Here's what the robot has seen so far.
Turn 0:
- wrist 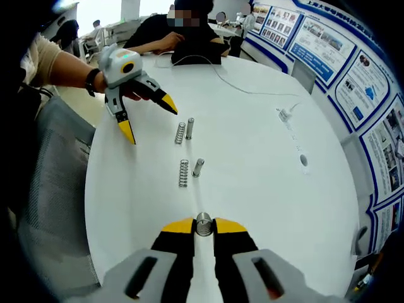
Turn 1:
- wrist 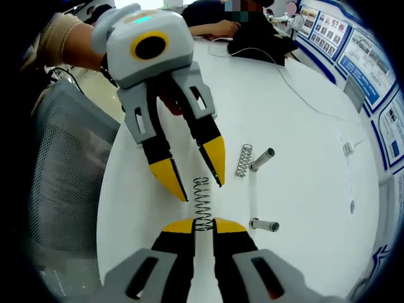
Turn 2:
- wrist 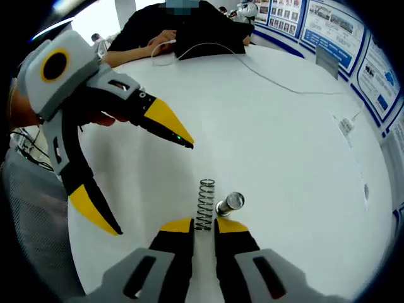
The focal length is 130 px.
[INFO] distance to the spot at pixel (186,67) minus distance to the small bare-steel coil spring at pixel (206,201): 5.5 inches.
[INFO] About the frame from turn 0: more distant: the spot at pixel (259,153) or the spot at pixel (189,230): The spot at pixel (259,153).
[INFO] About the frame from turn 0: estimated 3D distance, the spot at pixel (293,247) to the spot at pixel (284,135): 13.0 inches.
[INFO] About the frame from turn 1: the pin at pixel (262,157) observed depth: 6.2 inches.
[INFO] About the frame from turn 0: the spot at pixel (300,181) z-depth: 11.9 inches.
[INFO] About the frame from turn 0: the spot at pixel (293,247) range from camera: 8.3 inches.
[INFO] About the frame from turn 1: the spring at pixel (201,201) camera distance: 6.9 inches.
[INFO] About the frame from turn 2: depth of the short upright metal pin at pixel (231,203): 3.0 inches.
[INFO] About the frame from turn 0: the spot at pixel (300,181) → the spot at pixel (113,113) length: 18.7 inches.
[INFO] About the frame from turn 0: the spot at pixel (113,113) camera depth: 7.6 inches.
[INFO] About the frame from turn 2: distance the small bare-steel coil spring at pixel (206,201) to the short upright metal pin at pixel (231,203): 2.3 inches.
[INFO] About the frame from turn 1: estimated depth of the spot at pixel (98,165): 7.9 inches.
